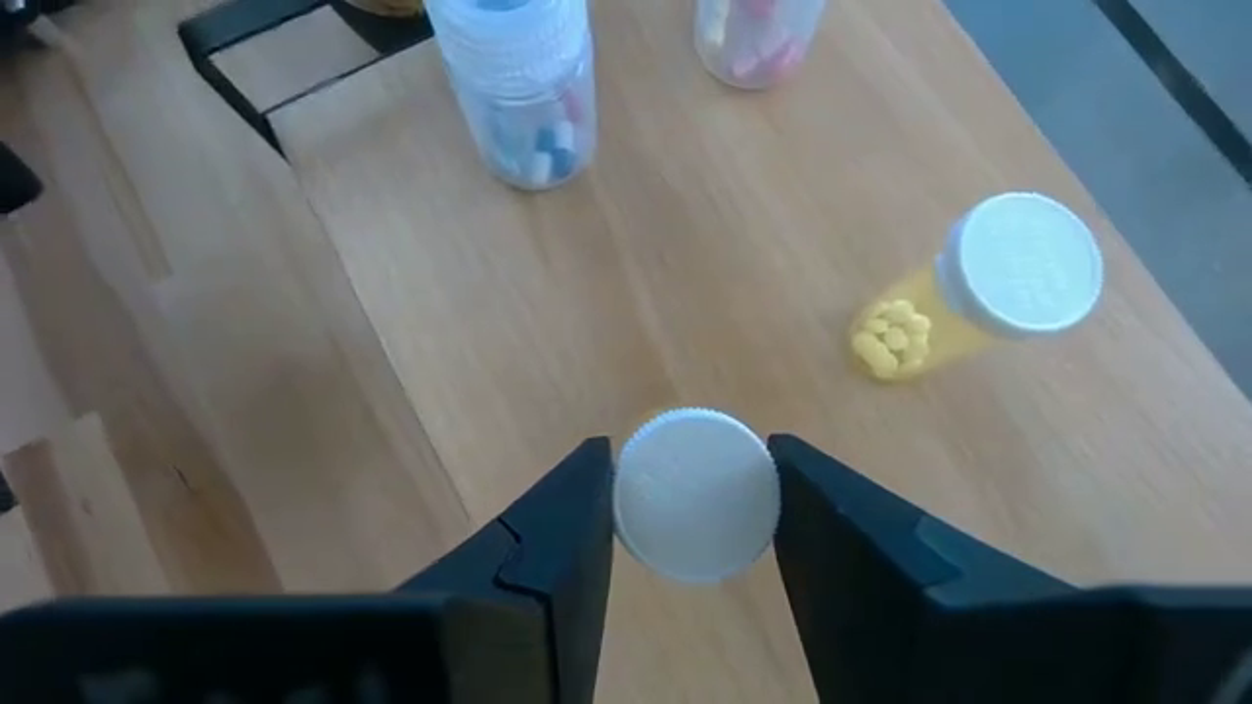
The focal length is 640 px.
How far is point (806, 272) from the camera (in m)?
0.172
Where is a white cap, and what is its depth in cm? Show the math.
Position in the image: (697, 495)
Edges: (696, 409), (696, 581)
Size in the image = 581 - 409 = 172 px
Physical size ≈ 2.6 cm
Depth = focal length · physical size / size in the image = 640 · 2.6 / 172 = 9.7 cm
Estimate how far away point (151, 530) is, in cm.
28.5
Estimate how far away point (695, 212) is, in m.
0.174
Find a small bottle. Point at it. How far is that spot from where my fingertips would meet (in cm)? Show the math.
Where the fingertips would meet: at (701, 461), depth ≈ 10.9 cm
Small bottle: at (1010, 284), depth ≈ 10.9 cm
Forward = object depth - fingertip depth = 10.9 - 10.9 = 0.0 cm
Right of the fingertips ≈ 5.3 cm
Down from the fingertips ≈ -3.0 cm
Distance = √(forward² + right² + down²) = √(0.0² + 5.3² + (-3.0)²) = 6.1 cm
